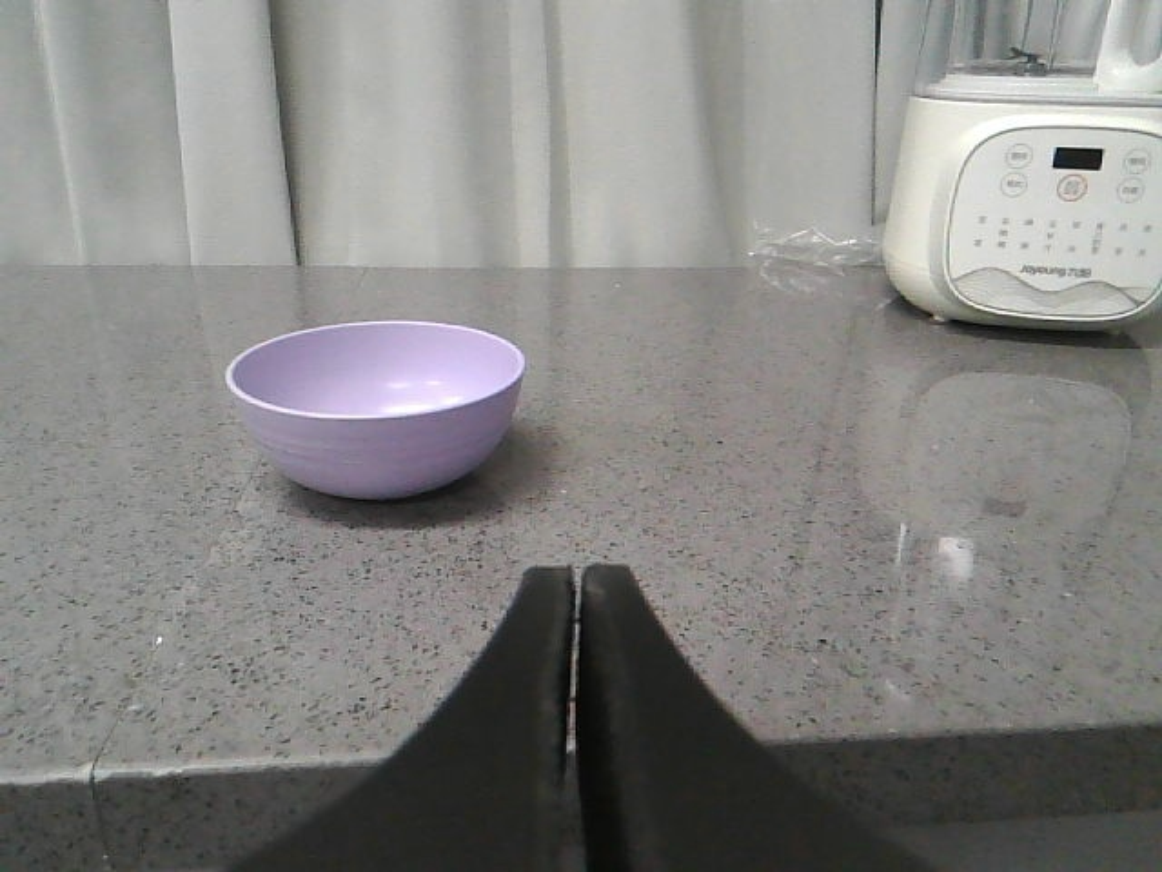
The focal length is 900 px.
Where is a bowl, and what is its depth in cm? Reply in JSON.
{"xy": [360, 444], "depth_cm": 36.5}
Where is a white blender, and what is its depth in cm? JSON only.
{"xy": [1026, 198], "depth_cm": 62.8}
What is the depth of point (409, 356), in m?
0.479
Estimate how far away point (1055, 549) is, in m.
0.392
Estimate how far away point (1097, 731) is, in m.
0.294
